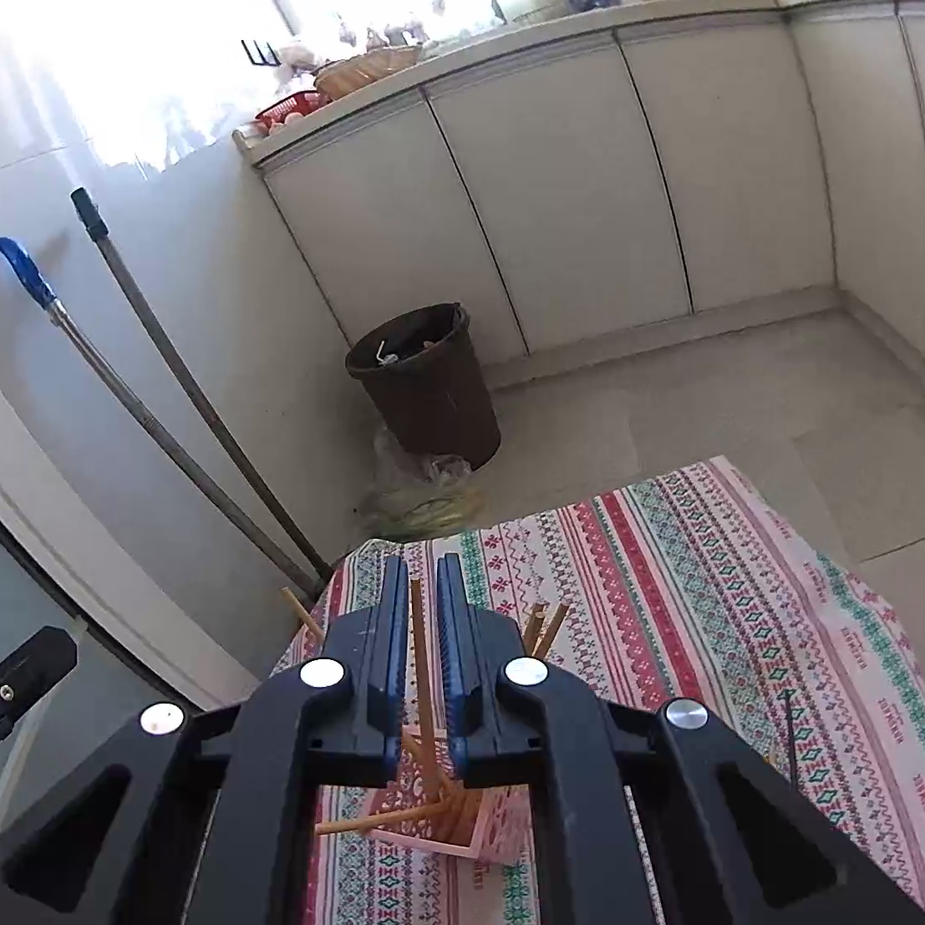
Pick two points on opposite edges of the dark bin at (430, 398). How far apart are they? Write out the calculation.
True span ≈ 21.4 cm
Edge pixels: (377, 407), (483, 379)
Span in the image = √((483 - 377)² + (407 - 379)²) = 110 px
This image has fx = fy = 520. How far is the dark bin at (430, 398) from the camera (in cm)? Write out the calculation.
Depth = focal length × true span / span in the image = 520 × 21.4 / 110 = 101.2 cm
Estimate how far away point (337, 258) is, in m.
1.096
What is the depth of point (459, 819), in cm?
26.0
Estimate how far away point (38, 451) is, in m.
0.363
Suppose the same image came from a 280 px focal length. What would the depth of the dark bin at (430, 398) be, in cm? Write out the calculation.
Depth = focal length × true span / span in the image = 280 × 21.4 / 110 = 54.5 cm
